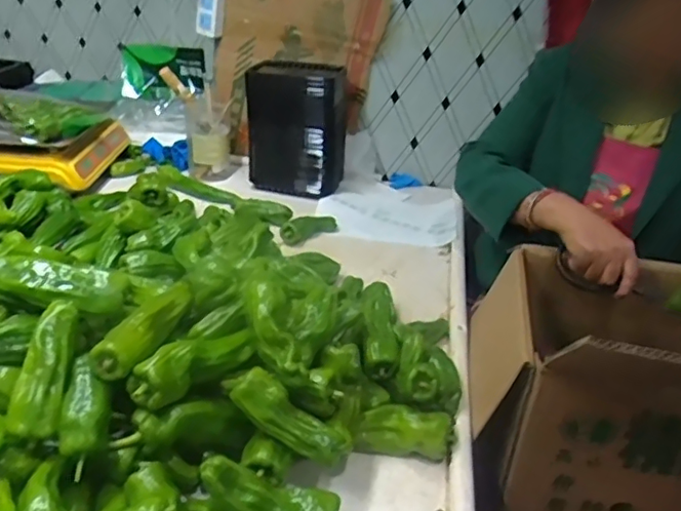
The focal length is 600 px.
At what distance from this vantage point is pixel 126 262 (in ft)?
2.826

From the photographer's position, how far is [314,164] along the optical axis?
4.136 feet

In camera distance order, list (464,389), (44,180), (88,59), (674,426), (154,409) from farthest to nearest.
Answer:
(88,59)
(44,180)
(464,389)
(674,426)
(154,409)

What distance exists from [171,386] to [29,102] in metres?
0.895

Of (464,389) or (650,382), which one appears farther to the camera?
(464,389)

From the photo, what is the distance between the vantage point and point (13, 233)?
92.9 cm

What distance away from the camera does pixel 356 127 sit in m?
1.348

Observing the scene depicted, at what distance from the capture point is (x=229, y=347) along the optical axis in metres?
0.649

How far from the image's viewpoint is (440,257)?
109.4 cm

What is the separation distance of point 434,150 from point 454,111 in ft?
0.321

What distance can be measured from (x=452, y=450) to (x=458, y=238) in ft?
1.695

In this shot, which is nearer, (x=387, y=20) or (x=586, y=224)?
(x=586, y=224)

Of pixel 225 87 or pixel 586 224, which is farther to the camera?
pixel 225 87

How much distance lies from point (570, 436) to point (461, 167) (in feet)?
1.694

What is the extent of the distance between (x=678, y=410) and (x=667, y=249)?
26.36 inches

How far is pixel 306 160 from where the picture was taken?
4.141 ft

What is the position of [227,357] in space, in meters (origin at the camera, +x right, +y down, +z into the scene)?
(-0.119, 0.108, 0.630)

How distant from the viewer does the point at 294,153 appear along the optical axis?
1.259 meters

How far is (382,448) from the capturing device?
2.200 feet

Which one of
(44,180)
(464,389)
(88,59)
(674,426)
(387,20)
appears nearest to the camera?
(674,426)

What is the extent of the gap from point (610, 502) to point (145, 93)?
1.314m

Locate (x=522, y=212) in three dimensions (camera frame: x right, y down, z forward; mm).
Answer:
(269, -63, 882)

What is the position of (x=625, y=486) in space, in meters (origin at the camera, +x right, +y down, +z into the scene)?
(0.316, 0.257, 0.664)
